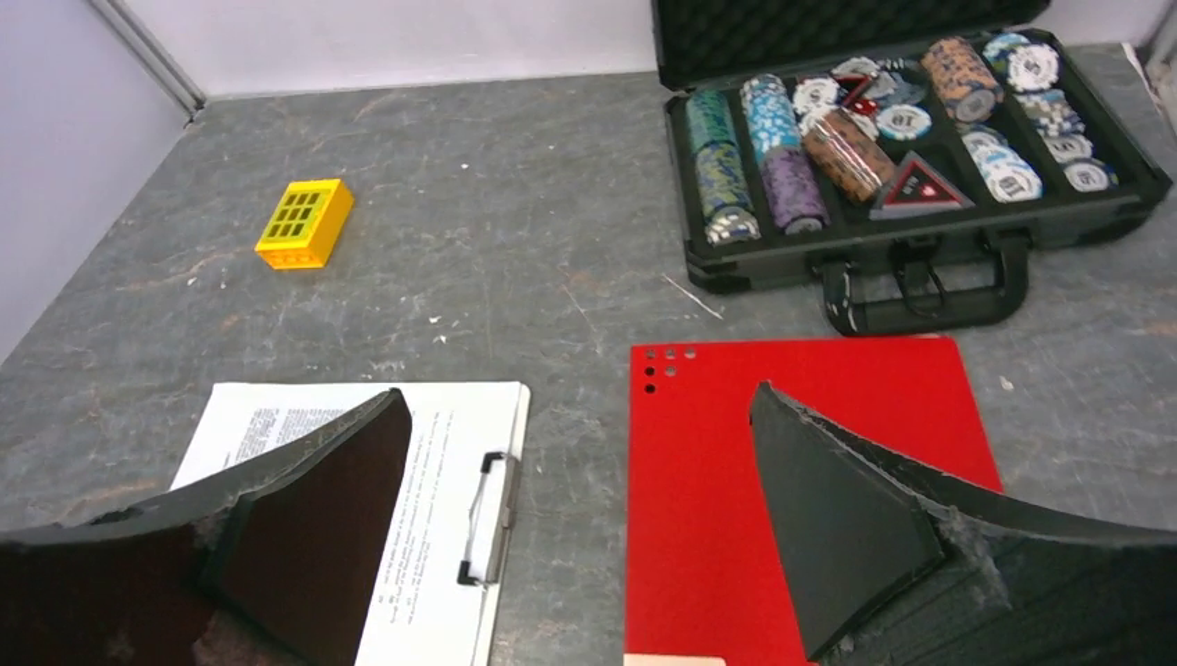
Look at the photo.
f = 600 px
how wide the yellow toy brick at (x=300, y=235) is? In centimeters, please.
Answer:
7.2 cm
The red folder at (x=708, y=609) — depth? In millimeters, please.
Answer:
355 mm
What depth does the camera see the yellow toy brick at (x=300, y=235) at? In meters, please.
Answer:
0.601 m
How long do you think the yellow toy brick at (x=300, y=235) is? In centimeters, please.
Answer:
10.6 cm
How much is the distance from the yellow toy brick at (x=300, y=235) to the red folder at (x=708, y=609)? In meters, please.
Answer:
0.510 m
